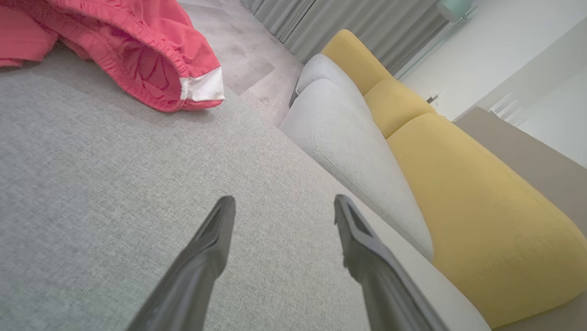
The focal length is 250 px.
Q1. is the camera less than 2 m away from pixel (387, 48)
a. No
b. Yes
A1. a.

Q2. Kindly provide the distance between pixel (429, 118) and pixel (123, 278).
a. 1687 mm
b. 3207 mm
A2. a.

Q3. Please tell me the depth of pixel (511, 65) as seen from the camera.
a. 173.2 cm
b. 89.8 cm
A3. a.

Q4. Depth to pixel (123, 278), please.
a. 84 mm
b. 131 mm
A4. b.

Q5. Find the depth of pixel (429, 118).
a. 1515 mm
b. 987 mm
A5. a.

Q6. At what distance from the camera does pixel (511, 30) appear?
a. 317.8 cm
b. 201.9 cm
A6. b.

